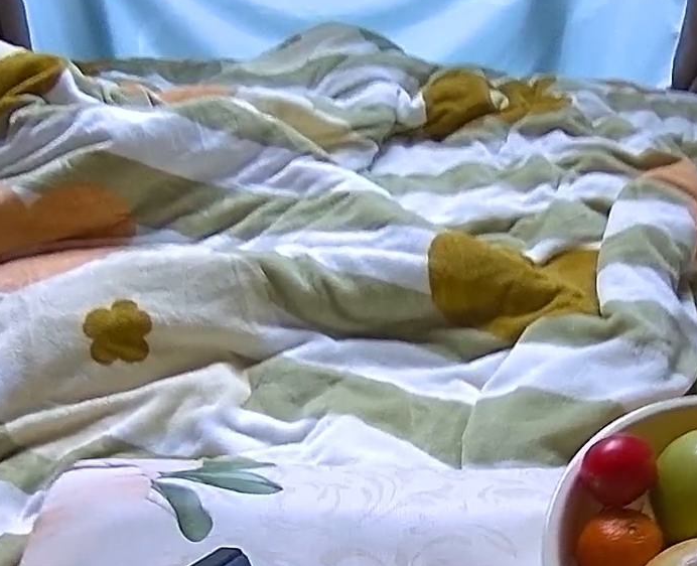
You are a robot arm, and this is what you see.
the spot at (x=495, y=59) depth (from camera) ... 139.9 centimetres
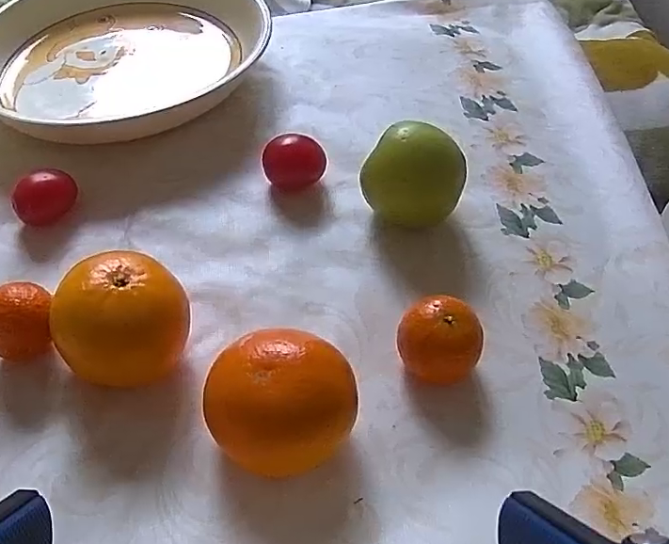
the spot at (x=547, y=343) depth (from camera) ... 31.3 centimetres
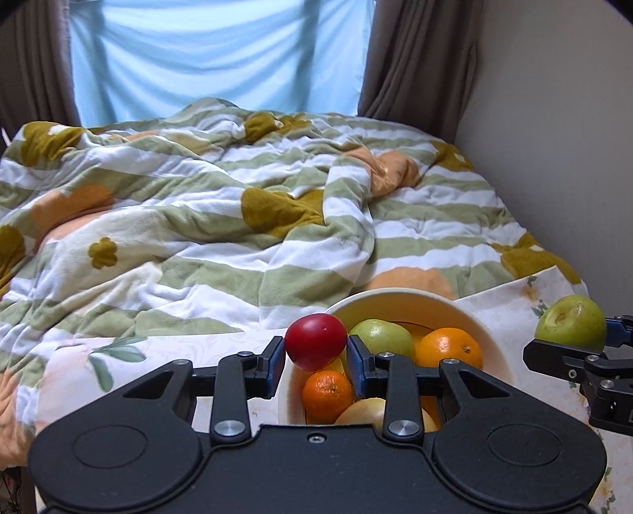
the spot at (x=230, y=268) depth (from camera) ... 49.9 centimetres
